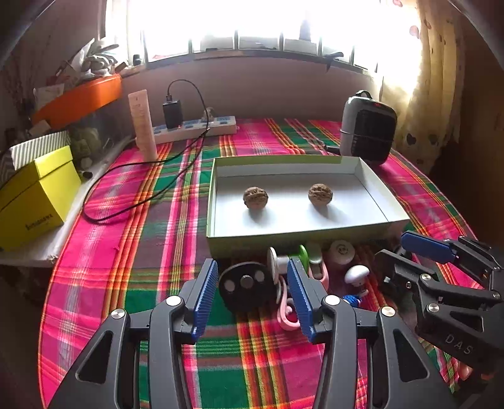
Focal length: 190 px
the spot where the walnut at x=254, y=196 is: what camera-relative move (left/right, up/down, forward/back) gets the box at x=363, y=210 there? (in cm) Round it.
left by 15 cm, then up by 2 cm, then back by 2 cm
Do you think the walnut at x=254, y=196 is too wide for the gripper fingers if they open to 1 cm?
yep
